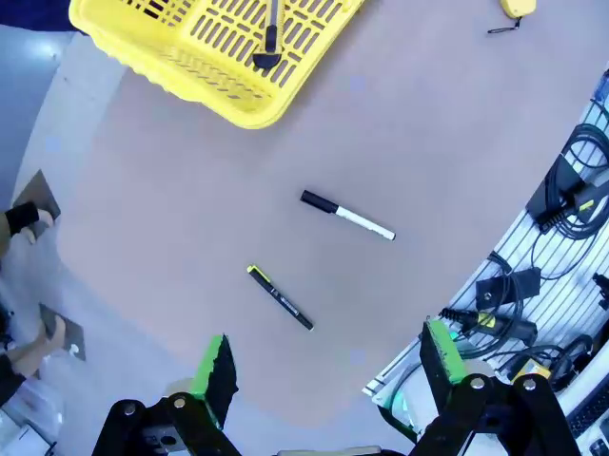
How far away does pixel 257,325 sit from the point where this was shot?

524 mm

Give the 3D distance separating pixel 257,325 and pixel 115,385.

1816 mm

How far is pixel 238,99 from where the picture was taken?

285 mm

